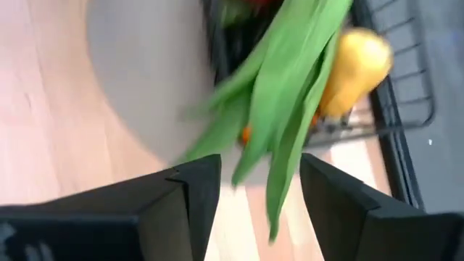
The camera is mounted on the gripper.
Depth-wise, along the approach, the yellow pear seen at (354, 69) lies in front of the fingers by 0.164 meters.
